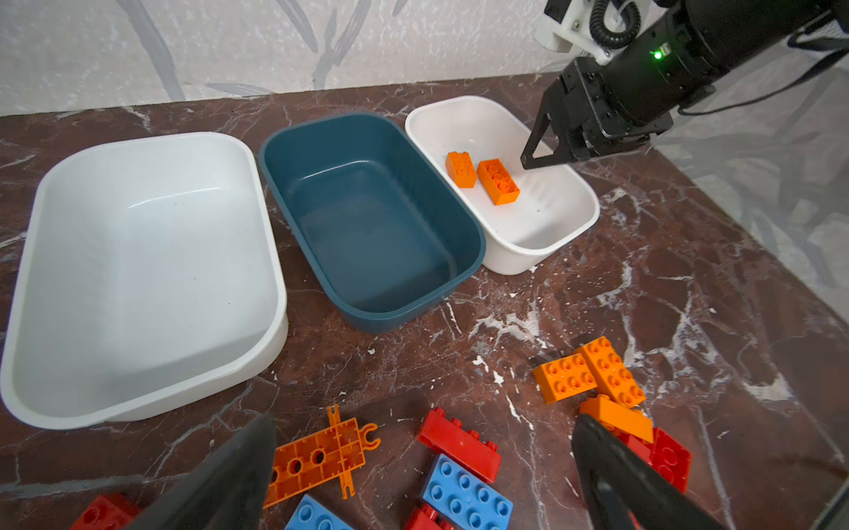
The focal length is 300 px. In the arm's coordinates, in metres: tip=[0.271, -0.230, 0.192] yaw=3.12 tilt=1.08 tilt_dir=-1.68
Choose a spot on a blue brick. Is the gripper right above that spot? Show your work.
Blue brick: pixel (467, 503)
Going straight down, the gripper lands at: (381, 466)
Gap right in the image ≈ 0.065 m
Gap up in the image ≈ -0.023 m
Image right, in the arm's axes = (cos(yaw), sin(yaw)) = (cos(3.12), sin(3.12)) = (-1.000, 0.022)
Image up, in the arm's axes = (-sin(yaw), cos(yaw)) = (-0.022, -1.000)
Move = gap right * image right + gap up * image up = 0.065 * (-1.000, 0.022) + (-0.023) * (-0.022, -1.000) = (-0.064, 0.024) m
New position = tip + move = (0.271, -0.230) + (-0.064, 0.024) = (0.207, -0.206) m
Distance to move = sqrt((-0.064)^2 + 0.024^2) = 0.068 m
Lined up (within 0.02 m)? 0.068 >= 0.02, so no
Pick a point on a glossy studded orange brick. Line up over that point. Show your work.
Glossy studded orange brick: pixel (617, 383)
Going straight down, the gripper lands at: (381, 466)
Gap right in the image ≈ 0.223 m
Gap up in the image ≈ 0.063 m
Image right, in the arm's axes = (cos(yaw), sin(yaw)) = (cos(3.12), sin(3.12)) = (-1.000, 0.022)
Image up, in the arm's axes = (-sin(yaw), cos(yaw)) = (-0.022, -1.000)
Move = gap right * image right + gap up * image up = 0.223 * (-1.000, 0.022) + 0.063 * (-0.022, -1.000) = (-0.224, -0.058) m
New position = tip + move = (0.271, -0.230) + (-0.224, -0.058) = (0.047, -0.288) m
Distance to move = sqrt((-0.224)^2 + (-0.058)^2) = 0.231 m
Already lined up (within 0.02 m)? 0.231 >= 0.02, so no
